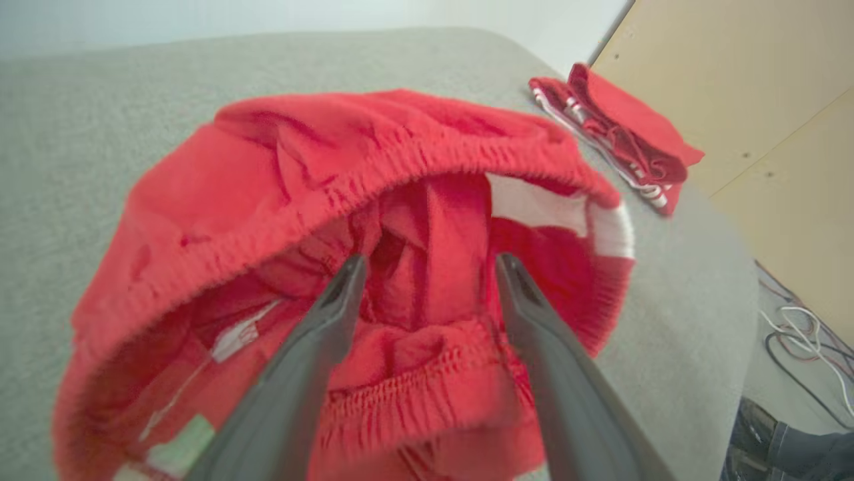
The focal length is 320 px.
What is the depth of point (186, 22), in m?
0.341
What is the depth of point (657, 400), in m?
0.204
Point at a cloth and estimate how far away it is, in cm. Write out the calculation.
Position in the image: (588, 104)
Edges: (600, 147), (640, 102)
Apparent size = √((640 - 600)² + (147 - 102)²) = 60 px
True size ≈ 5.8 cm
Distance = focal length × true size / apparent size = 320 × 5.8 / 60 = 30.9 cm
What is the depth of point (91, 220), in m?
0.127
